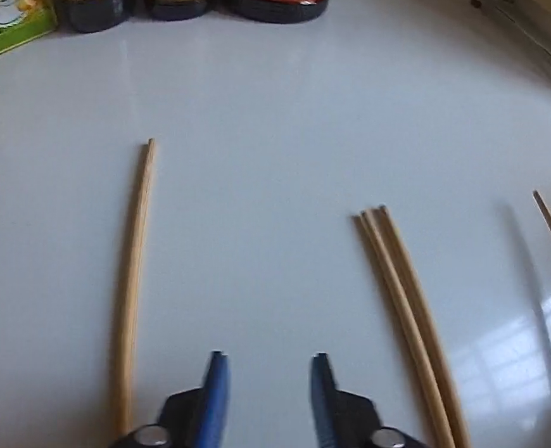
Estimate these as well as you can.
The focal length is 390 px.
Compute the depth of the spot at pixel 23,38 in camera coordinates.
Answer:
0.268 m
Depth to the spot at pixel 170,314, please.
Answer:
0.163 m
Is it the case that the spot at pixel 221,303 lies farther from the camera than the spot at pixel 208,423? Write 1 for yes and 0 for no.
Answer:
1
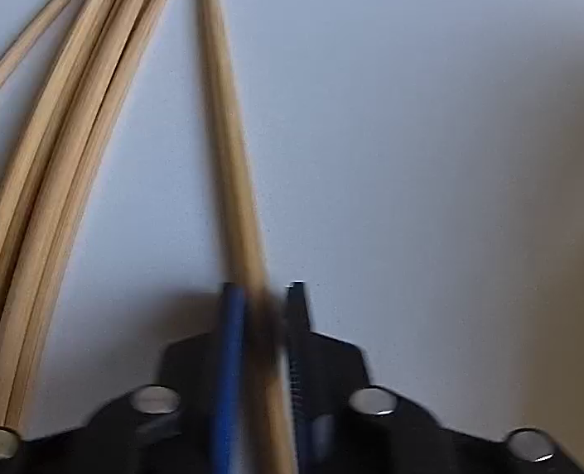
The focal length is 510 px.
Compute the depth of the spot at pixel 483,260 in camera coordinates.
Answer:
0.140 m
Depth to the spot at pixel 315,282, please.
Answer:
0.135 m
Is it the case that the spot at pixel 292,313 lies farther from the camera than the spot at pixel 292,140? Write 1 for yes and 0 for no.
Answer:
0
